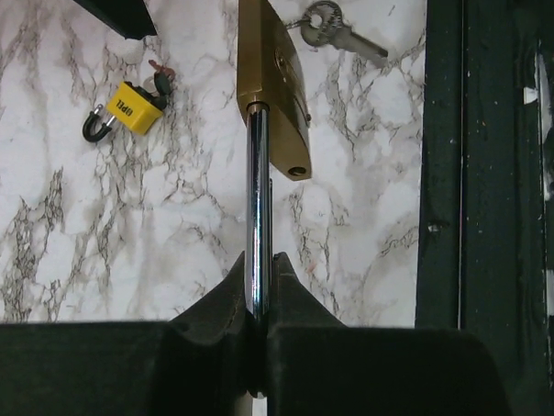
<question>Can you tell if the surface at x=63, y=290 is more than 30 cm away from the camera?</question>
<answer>Yes.</answer>
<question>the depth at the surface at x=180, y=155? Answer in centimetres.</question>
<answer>The surface at x=180, y=155 sits about 37.3 cm away.</answer>
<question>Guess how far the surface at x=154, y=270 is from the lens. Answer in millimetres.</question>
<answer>About 352 mm.</answer>
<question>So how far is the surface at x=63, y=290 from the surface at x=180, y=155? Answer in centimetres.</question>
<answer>Roughly 18.2 cm in a straight line.</answer>
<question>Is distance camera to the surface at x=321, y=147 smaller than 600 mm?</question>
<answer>Yes.</answer>
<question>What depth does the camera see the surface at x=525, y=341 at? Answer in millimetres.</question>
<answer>279 mm, roughly.</answer>
